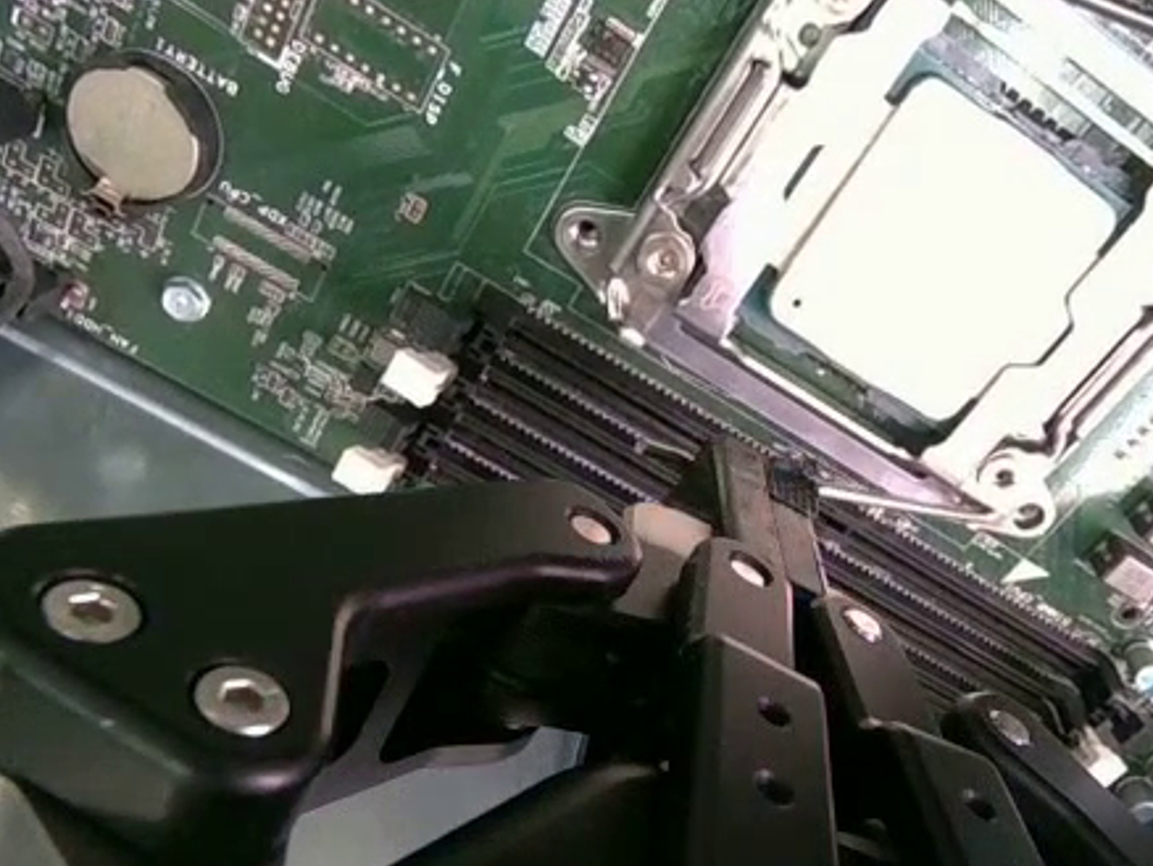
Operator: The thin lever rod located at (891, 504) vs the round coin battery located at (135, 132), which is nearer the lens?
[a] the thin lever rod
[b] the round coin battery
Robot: [b]
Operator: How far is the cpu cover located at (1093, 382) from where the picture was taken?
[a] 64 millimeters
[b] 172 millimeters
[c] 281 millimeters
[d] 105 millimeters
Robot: [b]
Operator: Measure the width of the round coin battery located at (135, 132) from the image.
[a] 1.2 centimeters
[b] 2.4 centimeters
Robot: [b]
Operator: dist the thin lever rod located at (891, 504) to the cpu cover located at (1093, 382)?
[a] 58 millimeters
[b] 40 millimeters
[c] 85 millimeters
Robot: [b]
